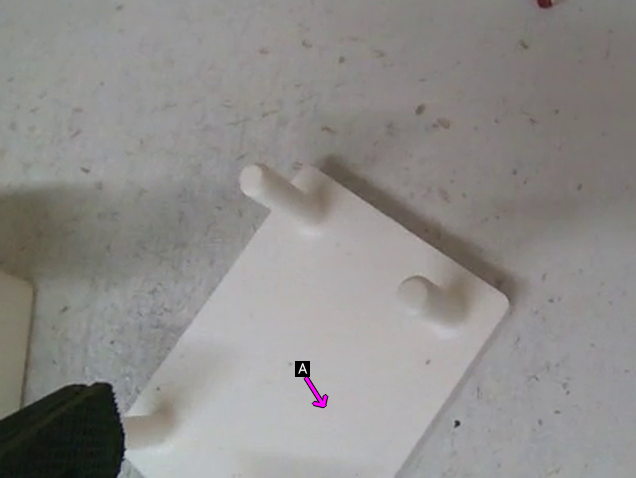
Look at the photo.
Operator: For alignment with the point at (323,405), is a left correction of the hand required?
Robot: Yes
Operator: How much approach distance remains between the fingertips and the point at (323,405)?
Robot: 13.1 centimetres
